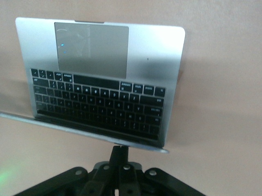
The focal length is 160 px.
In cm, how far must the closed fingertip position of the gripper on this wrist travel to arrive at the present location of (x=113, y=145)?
18.4

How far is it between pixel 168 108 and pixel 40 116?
28.6 cm

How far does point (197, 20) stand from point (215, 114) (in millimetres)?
150

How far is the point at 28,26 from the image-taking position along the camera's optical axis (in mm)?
291

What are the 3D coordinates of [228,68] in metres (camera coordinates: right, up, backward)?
(0.143, 0.045, -0.234)

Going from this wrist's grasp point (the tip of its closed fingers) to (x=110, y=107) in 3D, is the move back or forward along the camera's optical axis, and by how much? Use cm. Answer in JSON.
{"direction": "forward", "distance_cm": 13.7}

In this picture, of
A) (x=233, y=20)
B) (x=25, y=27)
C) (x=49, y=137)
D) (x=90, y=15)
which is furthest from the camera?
(x=49, y=137)

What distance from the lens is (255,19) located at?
0.678 feet

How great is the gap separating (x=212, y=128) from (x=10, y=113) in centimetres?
46.0

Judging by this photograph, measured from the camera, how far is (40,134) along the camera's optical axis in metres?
0.392

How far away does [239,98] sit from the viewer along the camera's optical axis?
24.4cm

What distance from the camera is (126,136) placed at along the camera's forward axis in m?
0.313

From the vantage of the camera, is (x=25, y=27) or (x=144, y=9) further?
(x=25, y=27)

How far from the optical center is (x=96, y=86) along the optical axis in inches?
11.60

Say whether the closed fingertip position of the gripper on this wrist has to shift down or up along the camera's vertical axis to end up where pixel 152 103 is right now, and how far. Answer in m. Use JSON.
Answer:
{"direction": "up", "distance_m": 0.051}

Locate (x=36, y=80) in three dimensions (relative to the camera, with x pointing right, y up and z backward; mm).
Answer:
(-200, 39, -328)

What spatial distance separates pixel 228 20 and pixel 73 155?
0.407 m

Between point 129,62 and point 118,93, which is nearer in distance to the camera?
point 129,62

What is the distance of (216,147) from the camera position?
281 mm

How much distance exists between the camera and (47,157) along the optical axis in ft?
1.363

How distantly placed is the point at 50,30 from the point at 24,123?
24.8 cm

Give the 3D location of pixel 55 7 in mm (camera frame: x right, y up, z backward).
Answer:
(-132, 157, -272)

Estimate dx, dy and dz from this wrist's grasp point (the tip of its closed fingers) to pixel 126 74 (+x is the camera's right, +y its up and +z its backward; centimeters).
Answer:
(0.1, 10.1, -10.7)

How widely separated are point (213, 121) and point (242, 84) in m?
0.074

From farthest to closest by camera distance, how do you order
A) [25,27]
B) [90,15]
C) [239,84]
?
[25,27] → [90,15] → [239,84]

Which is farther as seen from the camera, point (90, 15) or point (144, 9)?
point (90, 15)

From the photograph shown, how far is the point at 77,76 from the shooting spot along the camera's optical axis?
29.8 centimetres
